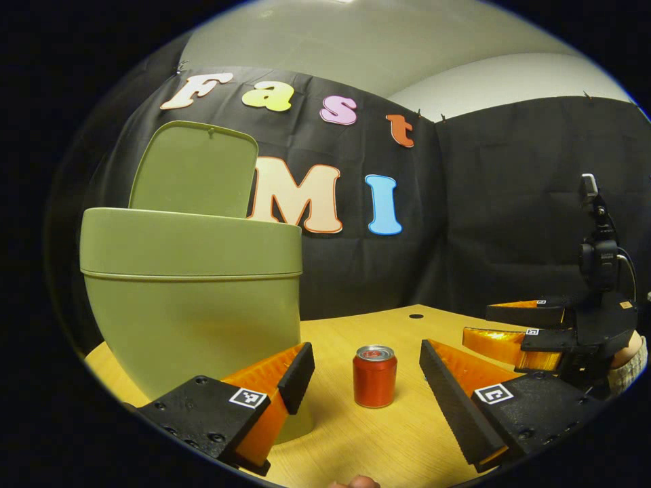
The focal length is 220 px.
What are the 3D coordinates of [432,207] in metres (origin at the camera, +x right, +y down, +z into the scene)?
(0.509, -0.204, 0.942)

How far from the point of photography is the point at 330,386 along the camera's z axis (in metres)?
0.289

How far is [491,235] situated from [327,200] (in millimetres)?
722

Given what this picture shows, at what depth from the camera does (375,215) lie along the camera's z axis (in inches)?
32.81

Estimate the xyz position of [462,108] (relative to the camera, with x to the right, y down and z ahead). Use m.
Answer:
(0.797, -0.996, 0.897)

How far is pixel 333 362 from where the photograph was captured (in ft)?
1.249

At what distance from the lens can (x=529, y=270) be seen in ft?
1.859

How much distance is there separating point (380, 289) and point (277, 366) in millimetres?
765

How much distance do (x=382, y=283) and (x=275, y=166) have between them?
64.4 cm

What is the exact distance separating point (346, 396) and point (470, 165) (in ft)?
3.824

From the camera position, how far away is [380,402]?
211 mm

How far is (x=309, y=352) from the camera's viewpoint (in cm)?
13.5

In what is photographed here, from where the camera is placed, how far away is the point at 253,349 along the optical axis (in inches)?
5.18

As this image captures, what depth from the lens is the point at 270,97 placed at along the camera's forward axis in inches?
27.75

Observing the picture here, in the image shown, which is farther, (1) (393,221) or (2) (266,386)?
(1) (393,221)

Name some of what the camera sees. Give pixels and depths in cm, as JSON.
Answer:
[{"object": "can", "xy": [374, 377], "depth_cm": 20.6}]

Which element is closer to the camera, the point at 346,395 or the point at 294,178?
the point at 346,395

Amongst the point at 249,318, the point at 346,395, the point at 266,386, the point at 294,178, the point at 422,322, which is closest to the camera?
the point at 266,386
